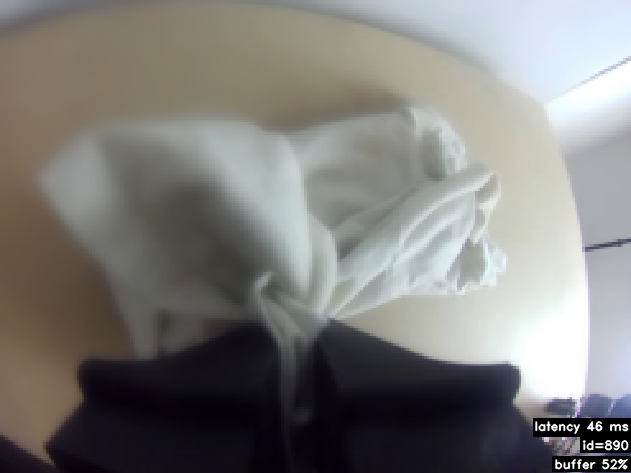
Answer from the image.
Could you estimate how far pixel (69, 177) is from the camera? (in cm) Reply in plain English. 12.3 cm from the camera.
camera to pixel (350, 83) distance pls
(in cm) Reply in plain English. Estimated at 30.8 cm.
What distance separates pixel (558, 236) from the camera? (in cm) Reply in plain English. The depth is 46.8 cm.
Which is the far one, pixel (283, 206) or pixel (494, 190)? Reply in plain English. It's pixel (494, 190).
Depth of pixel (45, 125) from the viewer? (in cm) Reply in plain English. Roughly 17.6 cm.
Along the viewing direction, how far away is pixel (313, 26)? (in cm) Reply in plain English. Its depth is about 30.7 cm.
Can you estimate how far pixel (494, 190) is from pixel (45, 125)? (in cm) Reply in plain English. That's roughly 44.8 cm.
